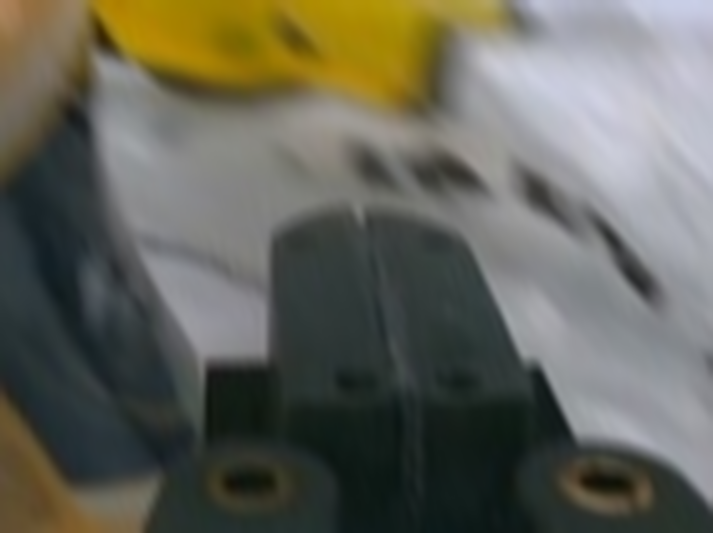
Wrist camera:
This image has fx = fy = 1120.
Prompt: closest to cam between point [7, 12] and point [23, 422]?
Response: point [7, 12]

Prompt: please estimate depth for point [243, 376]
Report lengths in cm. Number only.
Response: 9.1

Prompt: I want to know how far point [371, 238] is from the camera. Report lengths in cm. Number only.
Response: 11.1

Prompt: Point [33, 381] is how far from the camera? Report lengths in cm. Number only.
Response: 13.9

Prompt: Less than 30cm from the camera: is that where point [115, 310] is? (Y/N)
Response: Y

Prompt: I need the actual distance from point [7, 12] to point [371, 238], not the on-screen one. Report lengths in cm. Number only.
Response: 4.4

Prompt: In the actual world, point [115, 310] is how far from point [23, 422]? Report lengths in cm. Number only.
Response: 1.9

